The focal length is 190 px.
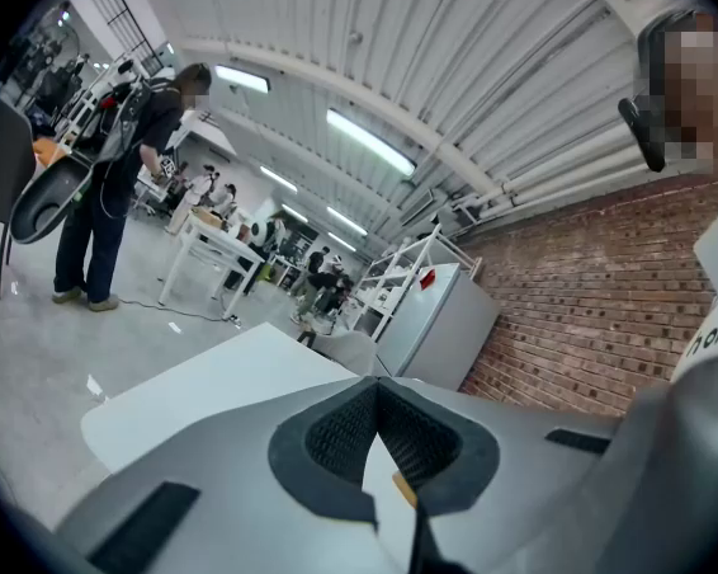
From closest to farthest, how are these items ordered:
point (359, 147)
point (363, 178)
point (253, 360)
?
1. point (253, 360)
2. point (359, 147)
3. point (363, 178)

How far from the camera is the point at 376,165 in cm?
279.6

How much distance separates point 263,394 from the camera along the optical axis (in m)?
0.323

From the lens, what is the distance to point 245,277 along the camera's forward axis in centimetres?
188.1

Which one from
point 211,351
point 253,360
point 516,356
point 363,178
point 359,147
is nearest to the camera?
point 211,351

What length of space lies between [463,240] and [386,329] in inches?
73.78

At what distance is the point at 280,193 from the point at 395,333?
485.3 cm

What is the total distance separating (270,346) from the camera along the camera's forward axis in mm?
515

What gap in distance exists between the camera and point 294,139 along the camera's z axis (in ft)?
10.506

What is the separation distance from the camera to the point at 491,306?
1.221 metres

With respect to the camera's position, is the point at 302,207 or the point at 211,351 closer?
the point at 211,351

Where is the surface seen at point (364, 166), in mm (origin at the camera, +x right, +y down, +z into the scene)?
(74, -2089, 3000)

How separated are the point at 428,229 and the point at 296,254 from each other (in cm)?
321.7

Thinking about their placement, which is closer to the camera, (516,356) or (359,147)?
(516,356)

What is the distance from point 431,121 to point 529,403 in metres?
2.572

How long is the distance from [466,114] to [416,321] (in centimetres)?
196.9

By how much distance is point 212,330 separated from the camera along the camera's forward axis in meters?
1.622

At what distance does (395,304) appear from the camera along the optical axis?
1683 mm

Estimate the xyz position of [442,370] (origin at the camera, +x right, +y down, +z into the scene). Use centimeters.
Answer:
(55.5, 56.9, 116.8)

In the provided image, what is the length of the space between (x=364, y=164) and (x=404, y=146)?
3.245 feet

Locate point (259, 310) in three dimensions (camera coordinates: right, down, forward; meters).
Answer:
(-1.540, 0.365, 2.803)

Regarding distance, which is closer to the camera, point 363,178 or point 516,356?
point 516,356

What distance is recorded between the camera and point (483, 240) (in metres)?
2.028
